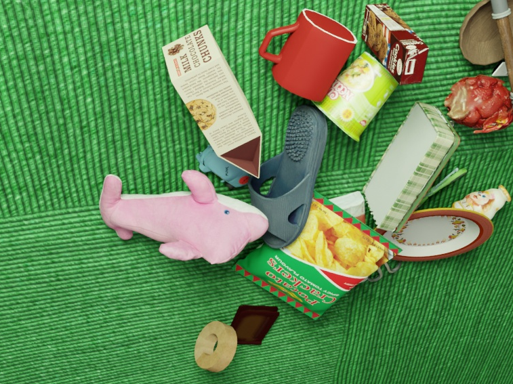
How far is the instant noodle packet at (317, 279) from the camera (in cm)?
110.2
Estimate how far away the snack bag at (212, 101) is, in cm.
87.7
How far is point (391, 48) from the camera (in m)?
0.84
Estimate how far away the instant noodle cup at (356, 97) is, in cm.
93.0
